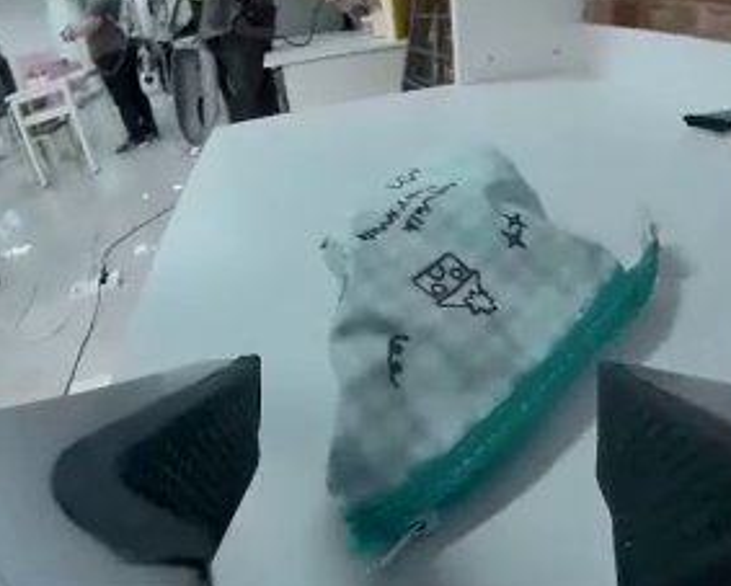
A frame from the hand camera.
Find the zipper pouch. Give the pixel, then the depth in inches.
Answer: 471,303, 5.3 in
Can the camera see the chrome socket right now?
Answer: no
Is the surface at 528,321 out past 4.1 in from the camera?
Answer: yes
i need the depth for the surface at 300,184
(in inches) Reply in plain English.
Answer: About 12.6 in.
